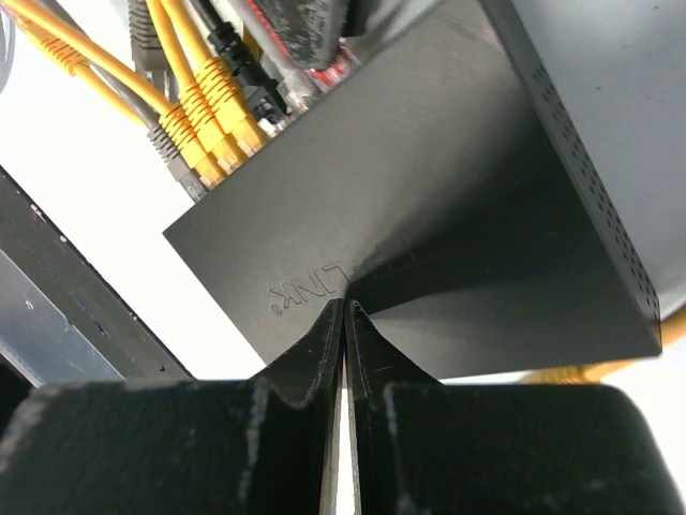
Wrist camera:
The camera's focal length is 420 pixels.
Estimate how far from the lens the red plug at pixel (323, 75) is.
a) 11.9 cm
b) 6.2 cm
a) 11.9 cm
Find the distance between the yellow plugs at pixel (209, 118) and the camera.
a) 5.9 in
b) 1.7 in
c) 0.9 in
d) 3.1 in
a) 5.9 in
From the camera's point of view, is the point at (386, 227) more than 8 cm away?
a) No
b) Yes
b) Yes
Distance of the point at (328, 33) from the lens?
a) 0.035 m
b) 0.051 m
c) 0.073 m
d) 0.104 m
d) 0.104 m
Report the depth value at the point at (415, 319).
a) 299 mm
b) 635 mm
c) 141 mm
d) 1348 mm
c) 141 mm
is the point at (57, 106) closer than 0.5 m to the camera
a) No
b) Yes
b) Yes
